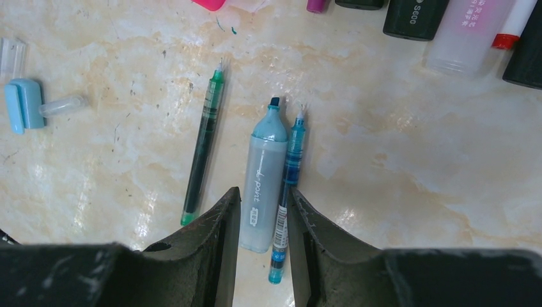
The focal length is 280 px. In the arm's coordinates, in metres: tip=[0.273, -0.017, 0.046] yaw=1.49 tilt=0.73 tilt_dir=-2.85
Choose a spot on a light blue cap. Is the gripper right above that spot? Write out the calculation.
Light blue cap: pixel (23, 89)
Where the gripper would land: (275, 182)
Offset right in the image: about -0.214 m
Offset up in the image: about 0.056 m
Image right, in the arm's axes = (cos(yaw), sin(yaw)) = (cos(1.49), sin(1.49)) = (0.081, 0.997)
Image up, in the arm's axes = (-sin(yaw), cos(yaw)) = (-0.997, 0.081)
Move = offset right * image right + offset up * image up = -0.214 * (0.081, 0.997) + 0.056 * (-0.997, 0.081) = (-0.073, -0.209) m
Target = tip + move = (0.273, -0.017) + (-0.073, -0.209) = (0.200, -0.226) m
Distance to move = sqrt((-0.073)^2 + (-0.209)^2) = 0.221 m
Lined up (within 0.02 m)? 0.221 >= 0.02, so no
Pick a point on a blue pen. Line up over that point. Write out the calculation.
Blue pen: pixel (292, 164)
Where the gripper would land: (275, 182)
Offset right in the image: about 0.009 m
Offset up in the image: about 0.011 m
Image right, in the arm's axes = (cos(yaw), sin(yaw)) = (cos(1.49), sin(1.49)) = (0.081, 0.997)
Image up, in the arm's axes = (-sin(yaw), cos(yaw)) = (-0.997, 0.081)
Move = offset right * image right + offset up * image up = 0.009 * (0.081, 0.997) + 0.011 * (-0.997, 0.081) = (-0.010, 0.010) m
Target = tip + move = (0.273, -0.017) + (-0.010, 0.010) = (0.263, -0.007) m
Distance to move = sqrt((-0.010)^2 + 0.010^2) = 0.014 m
Lined up before moving (within 0.02 m)? 0.014 < 0.02, so yes
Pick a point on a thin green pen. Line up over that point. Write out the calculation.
Thin green pen: pixel (215, 89)
Where the gripper would land: (275, 182)
Offset right in the image: about -0.043 m
Offset up in the image: about 0.056 m
Image right, in the arm's axes = (cos(yaw), sin(yaw)) = (cos(1.49), sin(1.49)) = (0.081, 0.997)
Image up, in the arm's axes = (-sin(yaw), cos(yaw)) = (-0.997, 0.081)
Move = offset right * image right + offset up * image up = -0.043 * (0.081, 0.997) + 0.056 * (-0.997, 0.081) = (-0.059, -0.038) m
Target = tip + move = (0.273, -0.017) + (-0.059, -0.038) = (0.214, -0.055) m
Distance to move = sqrt((-0.059)^2 + (-0.038)^2) = 0.070 m
Lined up before moving (within 0.02 m)? 0.070 >= 0.02, so no
